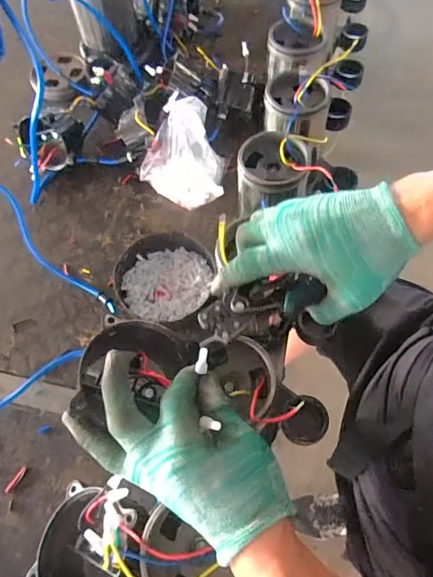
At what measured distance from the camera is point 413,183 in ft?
1.097

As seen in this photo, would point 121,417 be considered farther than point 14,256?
No

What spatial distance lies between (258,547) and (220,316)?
16.0 cm

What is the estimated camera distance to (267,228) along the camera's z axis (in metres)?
0.359

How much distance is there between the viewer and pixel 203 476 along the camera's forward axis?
282mm

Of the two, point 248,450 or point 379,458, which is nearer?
point 248,450

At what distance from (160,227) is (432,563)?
1.816 feet

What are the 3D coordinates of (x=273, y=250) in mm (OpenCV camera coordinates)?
(46, -31, 338)

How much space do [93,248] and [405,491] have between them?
0.539 meters

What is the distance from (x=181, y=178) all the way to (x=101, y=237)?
16.3cm

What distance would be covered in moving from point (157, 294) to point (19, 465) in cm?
28.0

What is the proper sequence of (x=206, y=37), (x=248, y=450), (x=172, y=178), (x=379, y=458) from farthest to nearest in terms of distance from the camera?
1. (x=206, y=37)
2. (x=172, y=178)
3. (x=379, y=458)
4. (x=248, y=450)

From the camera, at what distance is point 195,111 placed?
2.163 feet

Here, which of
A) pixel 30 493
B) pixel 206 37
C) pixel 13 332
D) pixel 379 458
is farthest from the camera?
pixel 206 37

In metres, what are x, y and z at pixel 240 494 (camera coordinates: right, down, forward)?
(0.016, 0.135, 0.281)

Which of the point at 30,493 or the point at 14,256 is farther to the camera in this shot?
the point at 14,256

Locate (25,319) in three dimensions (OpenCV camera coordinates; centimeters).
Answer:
(-28.2, 4.5, 63.2)

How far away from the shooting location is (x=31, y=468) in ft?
1.782

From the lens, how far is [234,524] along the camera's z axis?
0.918 feet

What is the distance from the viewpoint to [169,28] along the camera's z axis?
34.15 inches

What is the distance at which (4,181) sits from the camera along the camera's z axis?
0.761 metres

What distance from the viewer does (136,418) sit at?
315mm

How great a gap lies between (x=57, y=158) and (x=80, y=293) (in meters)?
0.287
